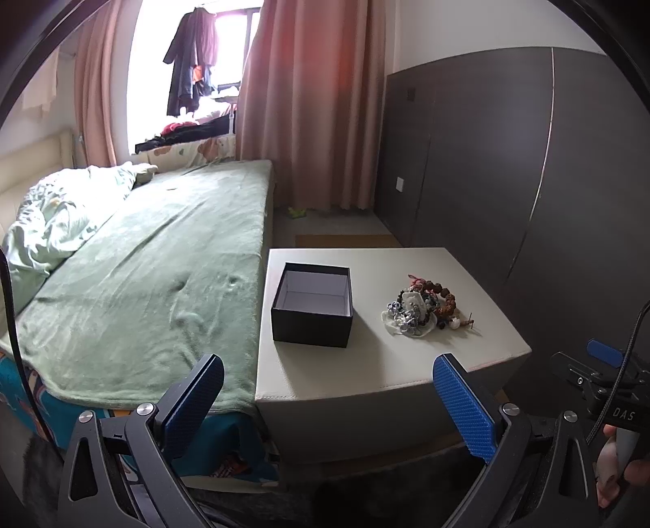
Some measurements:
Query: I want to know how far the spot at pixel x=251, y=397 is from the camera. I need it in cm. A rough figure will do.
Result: About 26 centimeters
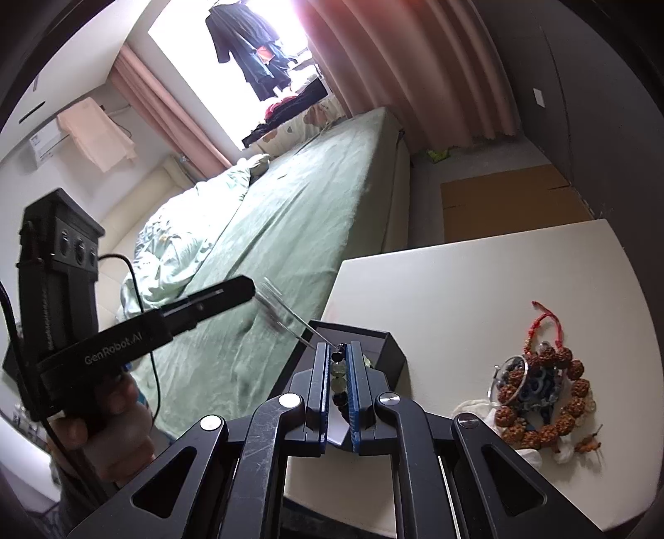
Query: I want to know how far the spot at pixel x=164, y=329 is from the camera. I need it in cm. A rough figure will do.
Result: About 10 centimeters
